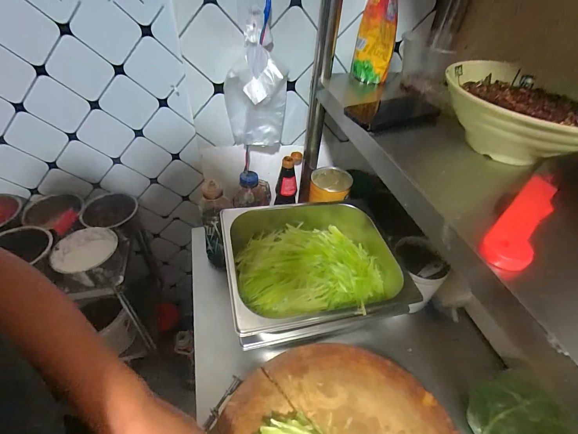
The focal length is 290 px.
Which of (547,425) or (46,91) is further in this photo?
(46,91)

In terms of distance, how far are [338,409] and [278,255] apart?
26.8 centimetres

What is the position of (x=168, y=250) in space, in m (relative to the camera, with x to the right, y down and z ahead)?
(-0.426, 0.120, 1.034)

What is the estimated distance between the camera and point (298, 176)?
809 mm

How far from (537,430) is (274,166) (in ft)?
2.188

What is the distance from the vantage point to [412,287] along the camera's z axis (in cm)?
53.7

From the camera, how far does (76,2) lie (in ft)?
1.828

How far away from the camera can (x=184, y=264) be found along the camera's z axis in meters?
1.091

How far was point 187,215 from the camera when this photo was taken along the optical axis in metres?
0.970

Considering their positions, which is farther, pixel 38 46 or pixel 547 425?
pixel 38 46

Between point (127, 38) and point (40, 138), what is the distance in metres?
0.320

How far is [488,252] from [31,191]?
101.1 cm

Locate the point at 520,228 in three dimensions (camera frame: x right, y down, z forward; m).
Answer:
(0.210, 0.010, 0.265)

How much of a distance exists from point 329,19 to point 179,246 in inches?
32.58

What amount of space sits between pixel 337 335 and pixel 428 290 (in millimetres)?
205

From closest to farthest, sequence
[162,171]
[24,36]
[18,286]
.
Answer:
[18,286] < [24,36] < [162,171]

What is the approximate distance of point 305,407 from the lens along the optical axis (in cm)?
44.4

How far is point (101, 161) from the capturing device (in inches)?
30.43

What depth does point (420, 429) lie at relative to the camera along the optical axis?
43.1 cm

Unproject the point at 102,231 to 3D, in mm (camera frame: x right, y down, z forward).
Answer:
(-465, 36, 726)

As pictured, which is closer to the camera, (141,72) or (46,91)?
(46,91)

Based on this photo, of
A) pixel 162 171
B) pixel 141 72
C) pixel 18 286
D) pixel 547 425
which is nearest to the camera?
pixel 18 286

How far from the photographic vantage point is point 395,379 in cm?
48.1
